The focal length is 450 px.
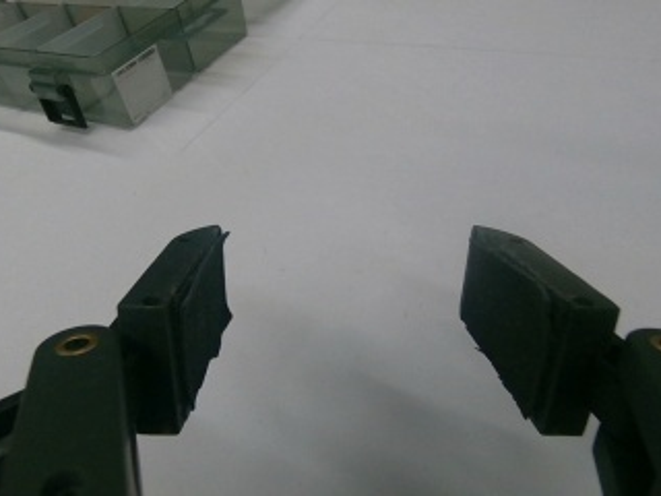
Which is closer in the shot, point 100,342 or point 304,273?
point 100,342

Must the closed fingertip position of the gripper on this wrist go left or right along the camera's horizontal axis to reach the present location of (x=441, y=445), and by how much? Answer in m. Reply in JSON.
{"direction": "right", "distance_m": 0.026}

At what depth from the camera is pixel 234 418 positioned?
12.8 centimetres

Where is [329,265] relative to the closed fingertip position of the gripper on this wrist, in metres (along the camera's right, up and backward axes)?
(-0.004, 0.000, -0.051)

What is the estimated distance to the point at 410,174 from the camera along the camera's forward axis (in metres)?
0.195

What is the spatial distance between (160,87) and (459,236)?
0.186 meters

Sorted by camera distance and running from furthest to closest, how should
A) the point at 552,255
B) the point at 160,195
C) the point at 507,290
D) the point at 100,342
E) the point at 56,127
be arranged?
the point at 56,127 → the point at 160,195 → the point at 552,255 → the point at 507,290 → the point at 100,342

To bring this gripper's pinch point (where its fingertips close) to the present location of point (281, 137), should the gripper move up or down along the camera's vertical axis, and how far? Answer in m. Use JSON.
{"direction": "up", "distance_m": 0.061}

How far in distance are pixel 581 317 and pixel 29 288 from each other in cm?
18.3

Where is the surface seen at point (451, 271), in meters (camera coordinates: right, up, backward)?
(0.042, -0.008, -0.158)

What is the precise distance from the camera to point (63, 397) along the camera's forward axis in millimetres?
54

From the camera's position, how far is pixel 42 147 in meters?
0.237

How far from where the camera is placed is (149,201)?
0.649 feet

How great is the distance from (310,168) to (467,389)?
11.7cm

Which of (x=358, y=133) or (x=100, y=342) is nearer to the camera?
(x=100, y=342)

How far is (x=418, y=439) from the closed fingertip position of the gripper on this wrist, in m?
0.049

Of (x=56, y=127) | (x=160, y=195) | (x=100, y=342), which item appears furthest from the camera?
(x=56, y=127)

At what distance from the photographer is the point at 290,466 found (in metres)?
0.118

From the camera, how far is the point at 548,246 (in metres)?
0.162

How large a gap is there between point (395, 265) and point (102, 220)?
0.128 metres

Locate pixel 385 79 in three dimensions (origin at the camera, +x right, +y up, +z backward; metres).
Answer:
(0.030, 0.094, -0.252)

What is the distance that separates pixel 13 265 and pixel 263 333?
11.5cm

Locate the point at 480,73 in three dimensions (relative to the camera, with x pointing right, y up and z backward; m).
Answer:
(0.081, 0.095, -0.248)

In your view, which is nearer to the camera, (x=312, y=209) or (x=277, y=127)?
(x=312, y=209)

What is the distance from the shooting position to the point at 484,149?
0.664ft

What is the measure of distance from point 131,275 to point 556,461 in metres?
0.149

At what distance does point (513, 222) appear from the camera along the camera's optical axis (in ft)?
0.563
